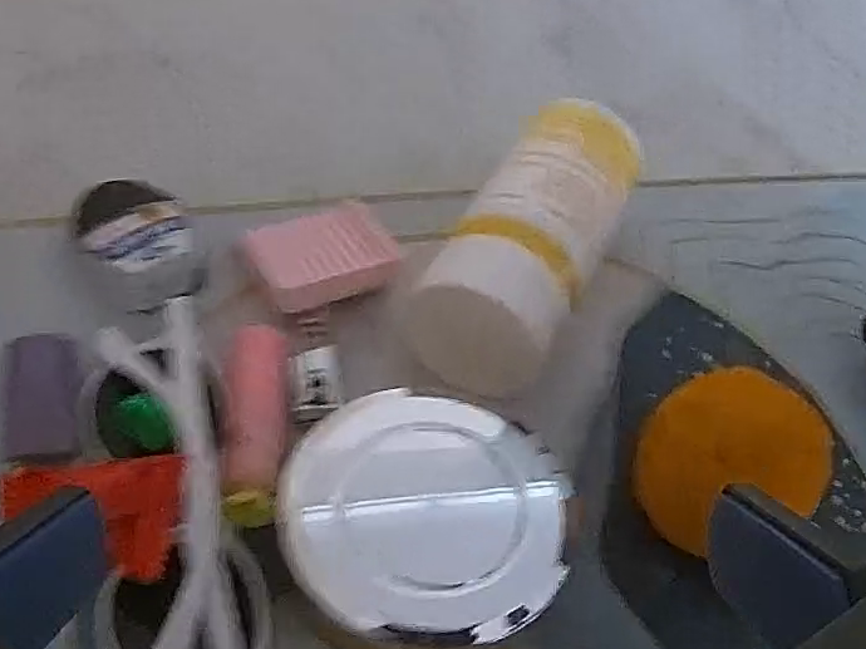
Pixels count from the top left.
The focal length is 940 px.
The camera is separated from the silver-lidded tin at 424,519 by 23 cm.
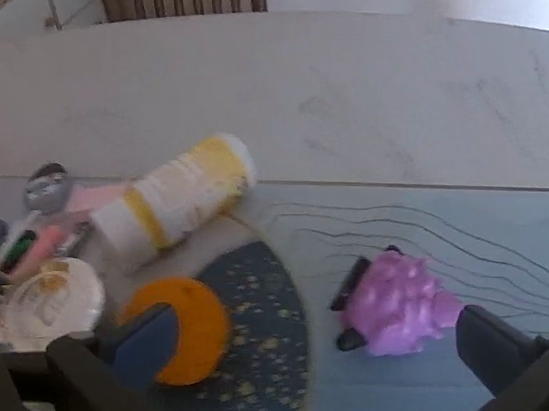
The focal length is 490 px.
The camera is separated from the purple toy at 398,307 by 21 cm.
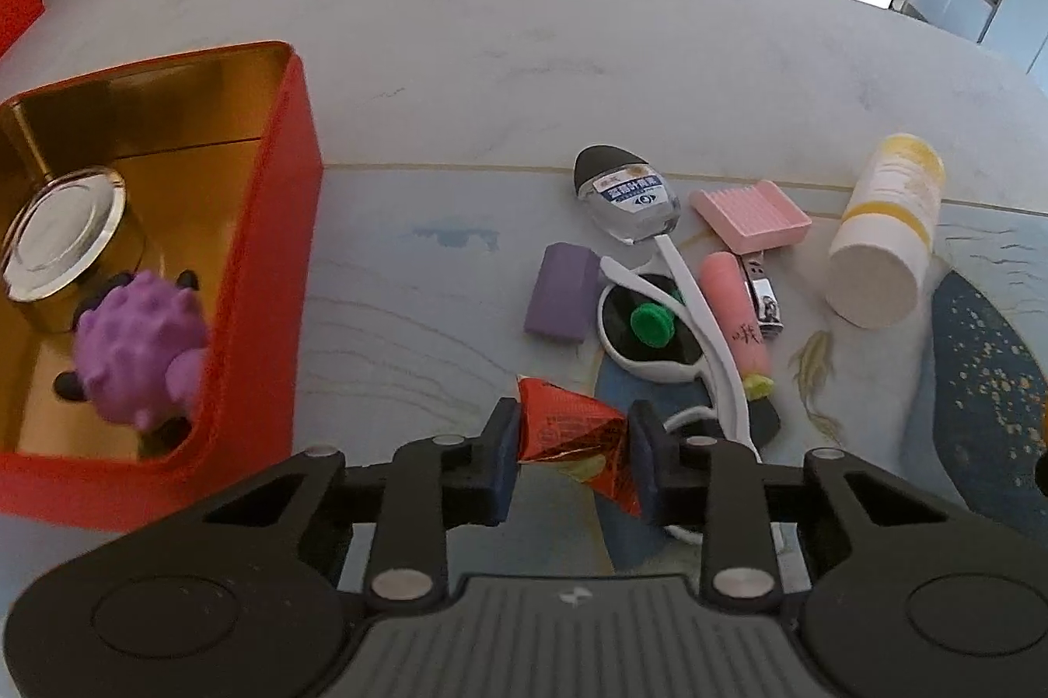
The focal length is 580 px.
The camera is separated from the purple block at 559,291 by 21 cm.
